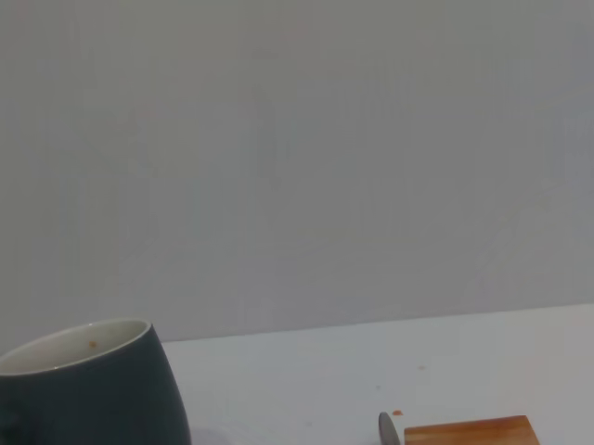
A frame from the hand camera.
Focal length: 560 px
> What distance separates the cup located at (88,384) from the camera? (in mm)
Somewhere near 257 mm.
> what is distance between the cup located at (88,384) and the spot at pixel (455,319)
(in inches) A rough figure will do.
My estimate is 13 in.
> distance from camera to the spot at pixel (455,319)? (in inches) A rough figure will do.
About 20 in.
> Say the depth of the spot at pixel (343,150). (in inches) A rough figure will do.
20 in.
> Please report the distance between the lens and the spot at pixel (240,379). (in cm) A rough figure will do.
Its depth is about 44 cm.
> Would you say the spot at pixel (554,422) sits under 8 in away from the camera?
No
